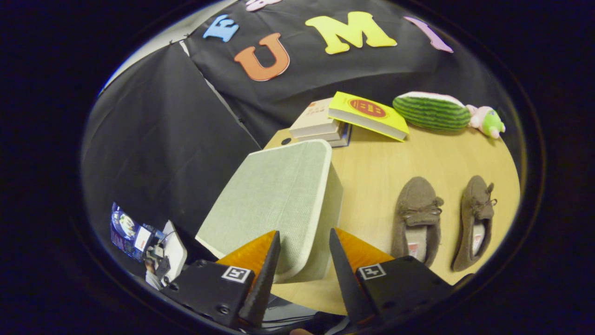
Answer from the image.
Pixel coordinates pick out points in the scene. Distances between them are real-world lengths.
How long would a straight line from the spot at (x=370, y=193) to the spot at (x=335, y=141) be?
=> 25.3cm
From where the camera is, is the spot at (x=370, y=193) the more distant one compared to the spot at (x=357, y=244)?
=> yes
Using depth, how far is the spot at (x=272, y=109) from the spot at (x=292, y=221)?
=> 86.6cm
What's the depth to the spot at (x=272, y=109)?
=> 83.9cm
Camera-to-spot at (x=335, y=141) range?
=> 50.3cm
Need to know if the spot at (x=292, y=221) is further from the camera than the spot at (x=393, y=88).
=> no
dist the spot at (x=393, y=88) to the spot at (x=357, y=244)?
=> 75.2cm
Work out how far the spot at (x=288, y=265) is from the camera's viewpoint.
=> 11.9cm
